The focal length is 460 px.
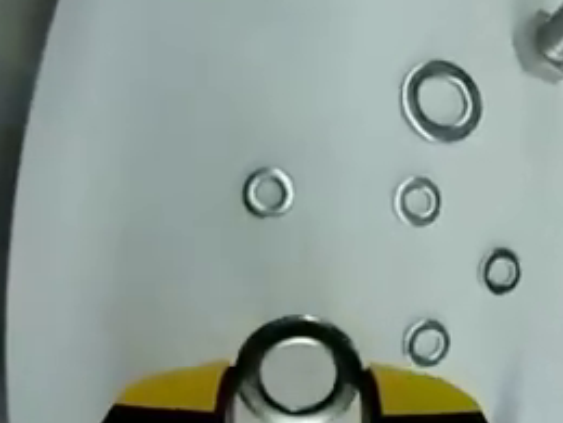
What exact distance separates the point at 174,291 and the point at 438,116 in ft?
0.42

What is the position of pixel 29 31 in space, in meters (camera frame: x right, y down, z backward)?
(-0.126, -0.086, -0.190)

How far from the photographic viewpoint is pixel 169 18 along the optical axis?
0.18m

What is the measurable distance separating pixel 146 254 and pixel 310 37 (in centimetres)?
11.1

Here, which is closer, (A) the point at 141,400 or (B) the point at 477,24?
(A) the point at 141,400

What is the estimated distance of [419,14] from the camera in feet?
0.60

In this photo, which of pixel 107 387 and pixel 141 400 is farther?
pixel 107 387

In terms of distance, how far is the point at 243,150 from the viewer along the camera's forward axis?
178 mm

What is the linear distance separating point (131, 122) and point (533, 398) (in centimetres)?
20.9

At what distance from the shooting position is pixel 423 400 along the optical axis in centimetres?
8.8

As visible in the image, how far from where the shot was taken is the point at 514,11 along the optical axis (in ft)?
0.60

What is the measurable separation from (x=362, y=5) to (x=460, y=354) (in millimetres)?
153

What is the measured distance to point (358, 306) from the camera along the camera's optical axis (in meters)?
0.17

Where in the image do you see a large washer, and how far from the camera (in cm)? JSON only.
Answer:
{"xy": [442, 98], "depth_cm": 17.9}

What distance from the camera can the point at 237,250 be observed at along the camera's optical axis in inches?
6.86

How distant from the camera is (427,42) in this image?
18.2 centimetres

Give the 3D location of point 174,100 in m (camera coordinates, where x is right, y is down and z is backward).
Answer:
(-0.044, -0.045, -0.180)

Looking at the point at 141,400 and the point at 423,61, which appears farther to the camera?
the point at 423,61
